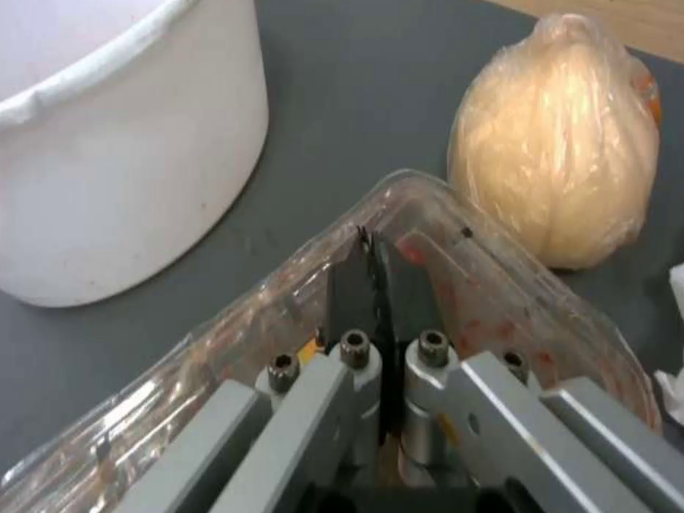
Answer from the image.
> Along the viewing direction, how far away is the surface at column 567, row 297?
~144 millimetres
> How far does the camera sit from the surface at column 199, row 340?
~170 millimetres
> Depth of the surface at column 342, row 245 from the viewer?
~180 millimetres
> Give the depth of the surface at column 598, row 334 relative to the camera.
~136 millimetres
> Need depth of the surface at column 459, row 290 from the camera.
~155 millimetres
